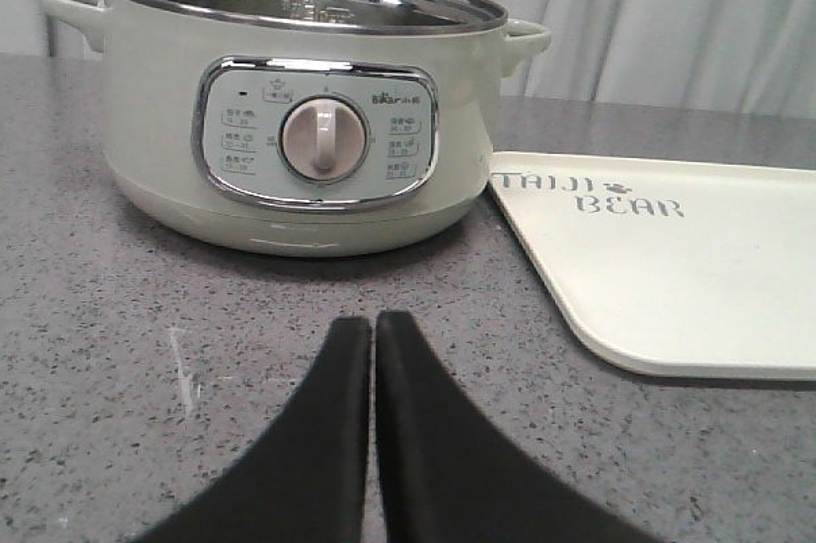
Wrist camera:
How far is it from the fingertips to the tray in cm?
=> about 33.9 cm
Which way is the pot from the gripper, left or right?
=> left
depth from camera for the pot
(in cm)
=> about 30.8 cm
